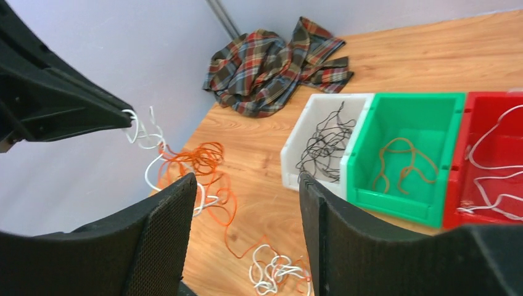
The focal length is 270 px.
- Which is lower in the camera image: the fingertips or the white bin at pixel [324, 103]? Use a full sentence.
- In the camera image, the fingertips appear lower than the white bin at pixel [324, 103].
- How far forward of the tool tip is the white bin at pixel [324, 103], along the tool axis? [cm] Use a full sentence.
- The along-axis distance from the fingertips to the white bin works out to 30.3 cm.
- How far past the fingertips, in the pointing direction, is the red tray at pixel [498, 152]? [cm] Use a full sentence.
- The axial distance from the jaws to the red tray is 14.6 cm.
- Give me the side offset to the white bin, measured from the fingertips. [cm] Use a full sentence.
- Taken left-right from the claw, the white bin is located 12.7 cm right.
